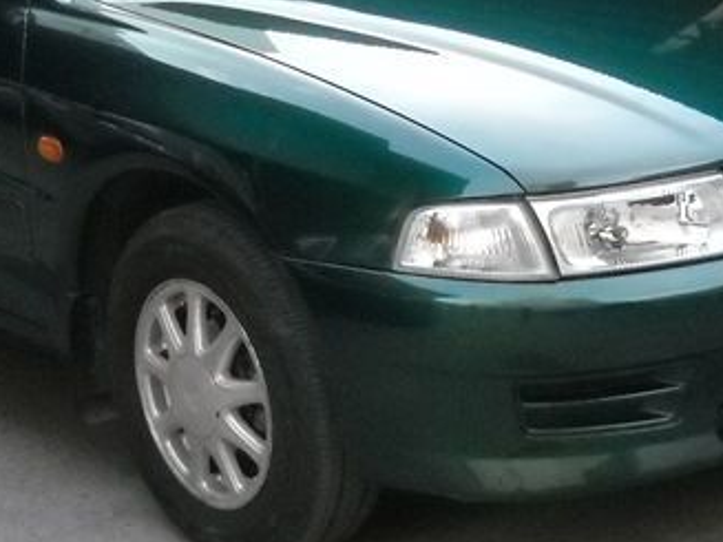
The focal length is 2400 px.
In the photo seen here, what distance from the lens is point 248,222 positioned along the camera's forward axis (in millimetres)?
4174

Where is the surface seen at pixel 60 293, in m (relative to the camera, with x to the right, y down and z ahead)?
(-0.59, 0.04, 4.72)

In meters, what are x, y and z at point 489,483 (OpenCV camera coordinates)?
(0.21, 0.35, 3.97)

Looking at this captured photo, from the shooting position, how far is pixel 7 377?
5669mm

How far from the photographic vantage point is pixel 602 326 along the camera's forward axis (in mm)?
3836

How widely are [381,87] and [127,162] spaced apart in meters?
0.57

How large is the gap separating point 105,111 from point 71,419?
1087 mm

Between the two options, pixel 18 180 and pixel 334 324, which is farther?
pixel 18 180

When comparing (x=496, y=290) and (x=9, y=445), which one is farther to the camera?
(x=9, y=445)

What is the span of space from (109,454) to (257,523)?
34.4 inches

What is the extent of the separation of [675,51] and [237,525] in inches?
45.6

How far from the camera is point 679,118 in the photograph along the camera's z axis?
4.02 m

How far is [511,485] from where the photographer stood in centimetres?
397

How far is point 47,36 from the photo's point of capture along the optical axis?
4.64m

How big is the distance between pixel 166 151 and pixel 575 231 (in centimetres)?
82

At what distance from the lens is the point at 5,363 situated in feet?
18.9

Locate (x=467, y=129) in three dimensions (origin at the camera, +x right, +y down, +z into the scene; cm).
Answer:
(18, -23, 397)

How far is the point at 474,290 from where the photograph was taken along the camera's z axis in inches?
151

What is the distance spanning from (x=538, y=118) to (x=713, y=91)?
34 cm

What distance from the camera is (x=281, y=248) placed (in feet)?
13.3
